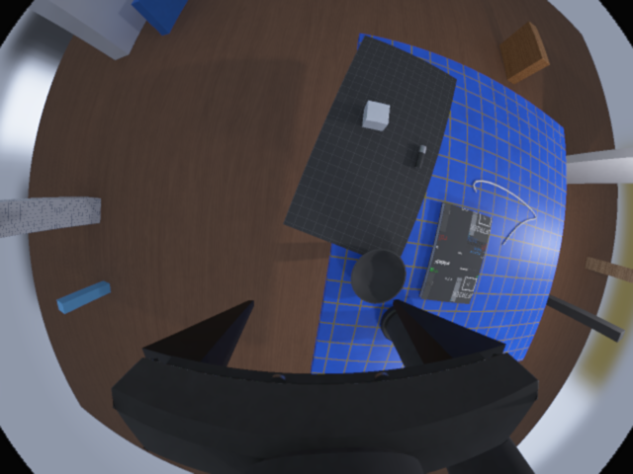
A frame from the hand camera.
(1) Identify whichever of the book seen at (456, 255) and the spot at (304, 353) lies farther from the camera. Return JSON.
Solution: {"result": "spot at (304, 353)"}
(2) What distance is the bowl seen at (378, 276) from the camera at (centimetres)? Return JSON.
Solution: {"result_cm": 45.0}
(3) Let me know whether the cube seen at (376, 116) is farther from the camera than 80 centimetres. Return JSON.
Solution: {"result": false}
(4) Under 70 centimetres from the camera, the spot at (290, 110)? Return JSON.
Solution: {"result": false}
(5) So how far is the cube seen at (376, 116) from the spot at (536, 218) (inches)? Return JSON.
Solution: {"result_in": 21.3}
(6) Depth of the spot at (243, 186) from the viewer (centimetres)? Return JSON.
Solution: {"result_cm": 132.7}
